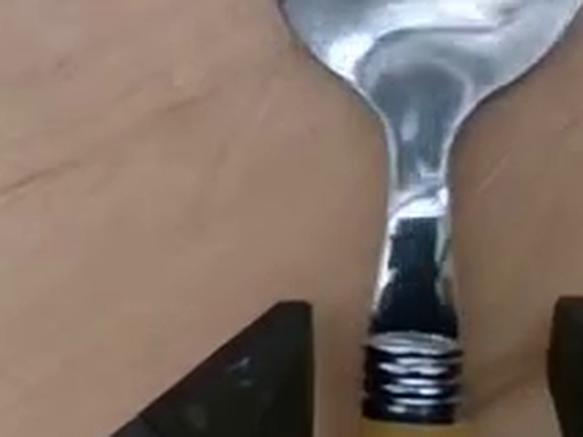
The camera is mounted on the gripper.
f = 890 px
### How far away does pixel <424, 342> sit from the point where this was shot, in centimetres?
10.8

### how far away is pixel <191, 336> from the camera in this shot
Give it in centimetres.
11.7

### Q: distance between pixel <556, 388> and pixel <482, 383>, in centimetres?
1.1

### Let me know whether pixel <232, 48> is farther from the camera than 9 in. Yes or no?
No.

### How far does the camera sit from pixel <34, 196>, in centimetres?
12.1

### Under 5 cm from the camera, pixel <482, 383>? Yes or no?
No.

